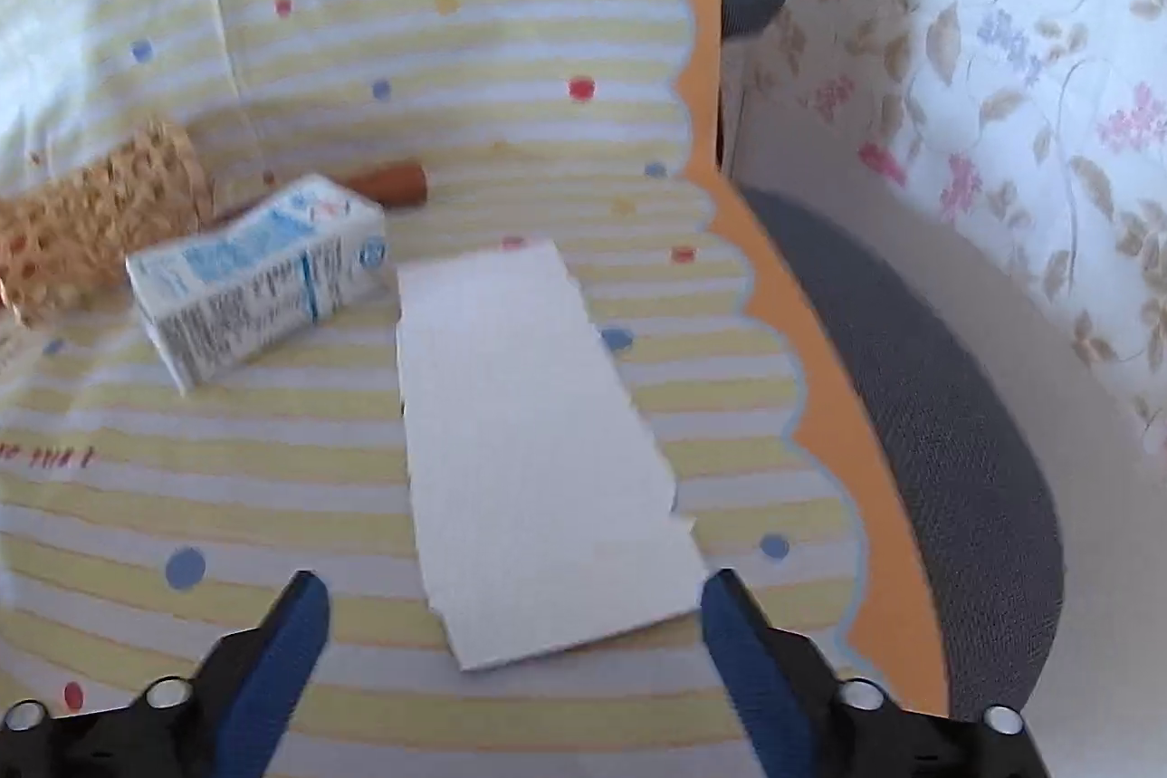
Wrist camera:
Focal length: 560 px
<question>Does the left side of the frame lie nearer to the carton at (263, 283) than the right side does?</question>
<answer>yes</answer>
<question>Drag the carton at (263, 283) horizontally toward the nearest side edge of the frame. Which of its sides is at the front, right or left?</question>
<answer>left</answer>
